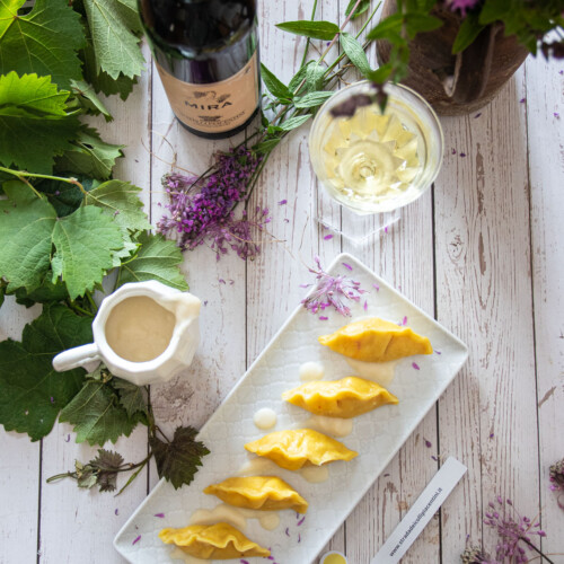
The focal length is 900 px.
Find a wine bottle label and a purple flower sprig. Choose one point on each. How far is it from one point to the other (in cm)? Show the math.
Wine bottle label: at (214, 99), depth ~ 66.3 cm
Purple flower sprig: at (213, 204), depth ~ 75.2 cm
Gap across the image ~ 7.0 cm
Depth gap = 75.2 - 66.3 = 8.9 cm
Straight-line distance = sqrt(gap across the image**2 + depth gap**2) = sqrt(7.0**2 + 8.9**2) = 11.3 cm
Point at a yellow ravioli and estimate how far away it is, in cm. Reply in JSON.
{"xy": [340, 397], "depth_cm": 72.4}
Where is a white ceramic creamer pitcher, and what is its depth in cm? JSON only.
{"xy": [149, 367], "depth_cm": 67.8}
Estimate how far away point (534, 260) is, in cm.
77.6
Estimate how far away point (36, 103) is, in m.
0.69
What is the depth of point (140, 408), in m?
0.75
